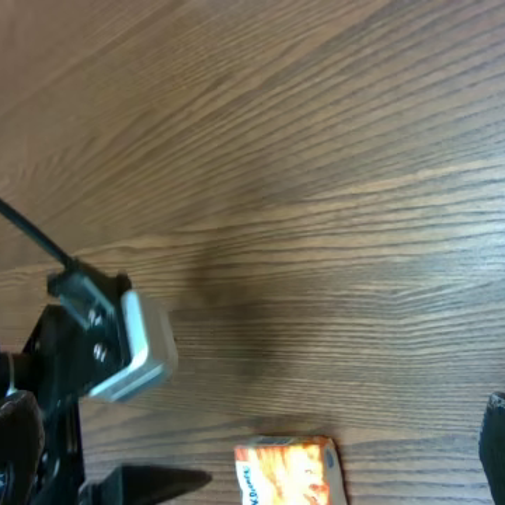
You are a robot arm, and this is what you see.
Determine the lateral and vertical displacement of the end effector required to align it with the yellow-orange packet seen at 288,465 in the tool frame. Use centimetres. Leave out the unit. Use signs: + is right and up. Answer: (1.9, -18.8)
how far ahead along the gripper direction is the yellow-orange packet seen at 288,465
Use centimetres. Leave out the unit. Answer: 14.7
